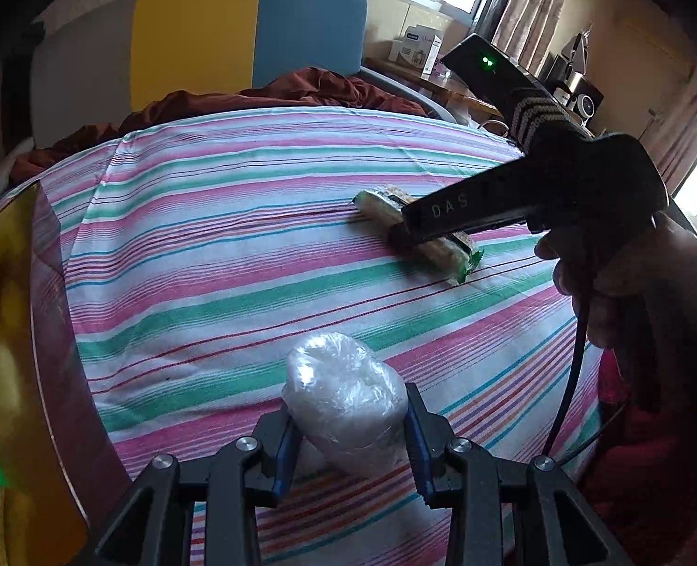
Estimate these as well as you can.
* **farther from viewpoint the point at (450, 119) vs the point at (305, 398):** point at (450, 119)
* **the point at (327, 439) to the point at (305, 398) dist (centimetres):** 1.6
* **d(the point at (219, 445), the point at (524, 210)) (centimetres):** 16.3
* **the point at (182, 410) range from camera (centimetres):** 10.7
